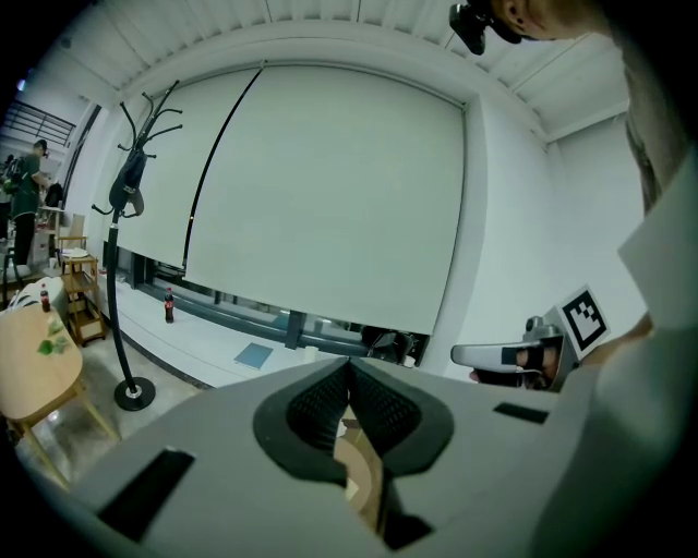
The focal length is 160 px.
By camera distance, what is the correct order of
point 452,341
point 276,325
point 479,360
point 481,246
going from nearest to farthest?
point 479,360 → point 481,246 → point 452,341 → point 276,325

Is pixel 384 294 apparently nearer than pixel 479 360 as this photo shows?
No

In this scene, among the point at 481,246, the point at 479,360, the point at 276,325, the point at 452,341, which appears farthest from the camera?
the point at 276,325

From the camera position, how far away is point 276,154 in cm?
81.5

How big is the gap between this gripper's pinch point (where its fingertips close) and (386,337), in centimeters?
99.8

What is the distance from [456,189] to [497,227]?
0.380 m

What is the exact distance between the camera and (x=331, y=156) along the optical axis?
2.766 feet

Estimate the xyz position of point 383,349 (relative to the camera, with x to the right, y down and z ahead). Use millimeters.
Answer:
(220, 440, 969)

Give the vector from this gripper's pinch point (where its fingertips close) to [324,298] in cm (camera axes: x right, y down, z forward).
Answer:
(-14.3, 5.6, 82.2)

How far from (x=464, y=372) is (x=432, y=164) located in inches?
54.33

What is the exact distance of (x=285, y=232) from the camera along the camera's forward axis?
2.872 ft

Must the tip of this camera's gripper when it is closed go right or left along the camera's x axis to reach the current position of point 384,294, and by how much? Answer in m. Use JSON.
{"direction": "right", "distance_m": 0.208}

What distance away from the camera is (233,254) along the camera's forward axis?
0.865 m

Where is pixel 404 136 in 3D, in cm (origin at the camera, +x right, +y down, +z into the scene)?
(37.1, -94.4, 85.7)

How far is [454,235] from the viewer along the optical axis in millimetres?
956

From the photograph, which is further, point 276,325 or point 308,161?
point 276,325

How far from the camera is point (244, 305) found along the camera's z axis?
1.321m

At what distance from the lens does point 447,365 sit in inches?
32.66

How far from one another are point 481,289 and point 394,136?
3.584 feet

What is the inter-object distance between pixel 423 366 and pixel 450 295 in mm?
546

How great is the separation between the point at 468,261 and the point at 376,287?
0.586 meters

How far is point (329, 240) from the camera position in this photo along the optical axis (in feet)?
2.948

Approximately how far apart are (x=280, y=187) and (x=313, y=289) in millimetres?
623

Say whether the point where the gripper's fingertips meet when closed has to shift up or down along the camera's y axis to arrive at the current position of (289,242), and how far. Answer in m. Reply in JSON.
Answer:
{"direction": "up", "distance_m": 0.259}

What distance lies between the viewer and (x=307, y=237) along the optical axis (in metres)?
0.887

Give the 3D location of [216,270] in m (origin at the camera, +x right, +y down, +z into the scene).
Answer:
(-0.819, -0.052, 0.867)
